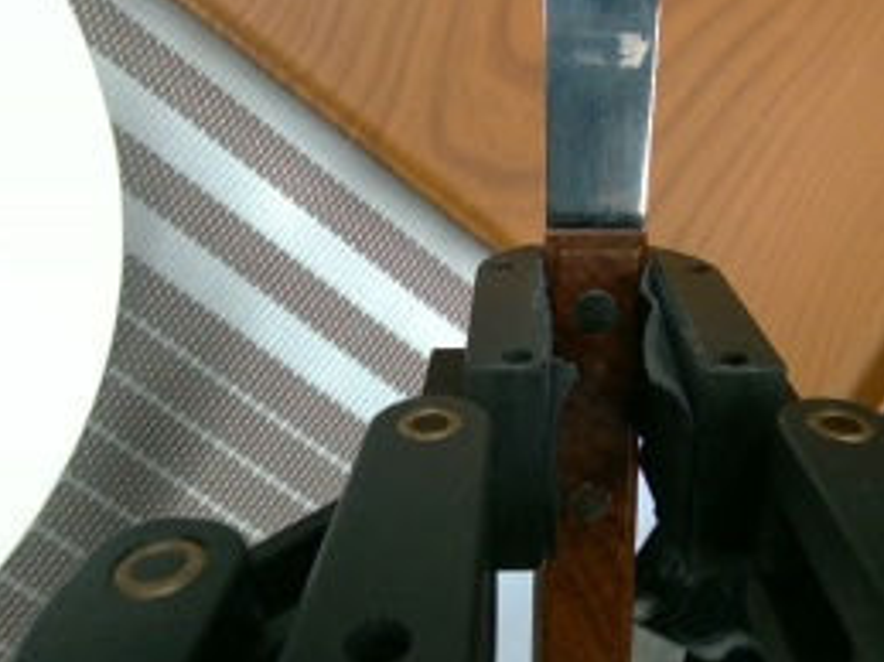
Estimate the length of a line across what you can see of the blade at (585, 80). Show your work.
Real size ≈ 1.3 cm
Endpoints: (547, 80), (653, 80)
Size in the image = 653 − 547 = 106 px
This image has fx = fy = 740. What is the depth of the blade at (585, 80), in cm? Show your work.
Depth = focal length × real size ÷ size in the image = 740 × 1.3 ÷ 106 = 9.1 cm
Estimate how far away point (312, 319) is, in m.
0.186
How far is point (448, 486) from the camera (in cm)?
6.5
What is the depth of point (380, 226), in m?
0.191
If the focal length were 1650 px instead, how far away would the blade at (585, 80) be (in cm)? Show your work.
Depth = focal length × real size ÷ size in the image = 1650 × 1.3 ÷ 106 = 20.2 cm
